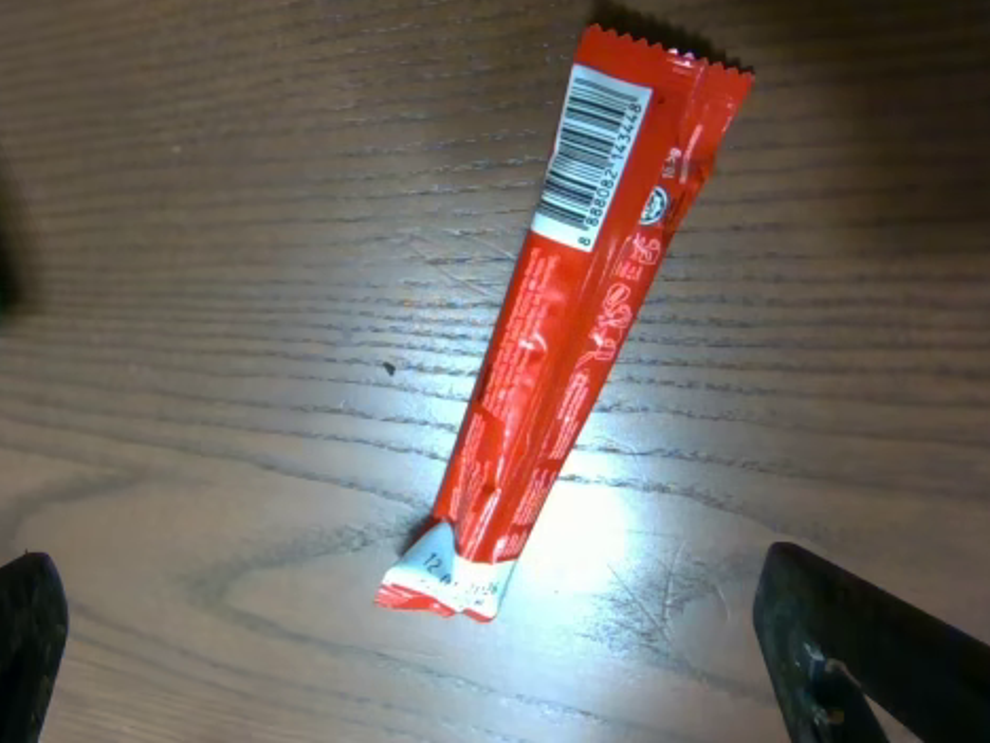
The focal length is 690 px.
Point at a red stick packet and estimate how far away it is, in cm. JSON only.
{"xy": [576, 343], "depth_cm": 15.0}
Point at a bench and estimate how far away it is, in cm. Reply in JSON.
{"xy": [151, 447], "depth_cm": 22.0}
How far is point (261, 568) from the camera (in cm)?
22.4
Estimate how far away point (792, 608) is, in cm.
8.7
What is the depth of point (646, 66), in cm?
12.9
